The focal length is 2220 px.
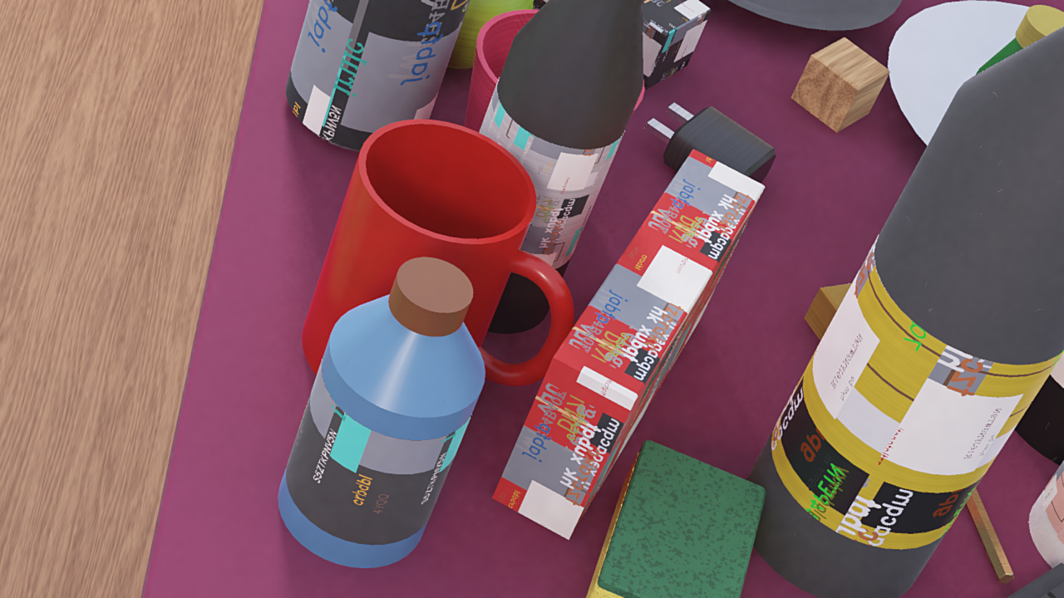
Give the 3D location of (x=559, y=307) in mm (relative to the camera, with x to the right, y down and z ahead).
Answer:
(11, 4, 934)

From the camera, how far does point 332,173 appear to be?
1.078 m

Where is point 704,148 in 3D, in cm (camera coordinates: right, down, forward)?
(8.9, -7.8, 114.2)

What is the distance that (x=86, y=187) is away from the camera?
2.312 m

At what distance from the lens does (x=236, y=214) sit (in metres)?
1.036

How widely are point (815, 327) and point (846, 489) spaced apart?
0.591 ft

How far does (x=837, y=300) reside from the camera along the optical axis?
108.5 cm

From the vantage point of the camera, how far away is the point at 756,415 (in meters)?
1.043

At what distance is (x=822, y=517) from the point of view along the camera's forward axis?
3.097 feet

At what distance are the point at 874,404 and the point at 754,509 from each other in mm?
83

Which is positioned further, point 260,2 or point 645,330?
point 260,2

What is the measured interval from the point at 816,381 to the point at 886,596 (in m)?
0.111

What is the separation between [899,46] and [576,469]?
1.521 feet

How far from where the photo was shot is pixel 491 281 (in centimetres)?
93.3

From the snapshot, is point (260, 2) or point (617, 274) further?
point (260, 2)

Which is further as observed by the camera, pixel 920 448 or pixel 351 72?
pixel 351 72

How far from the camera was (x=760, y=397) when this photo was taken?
105.3 centimetres
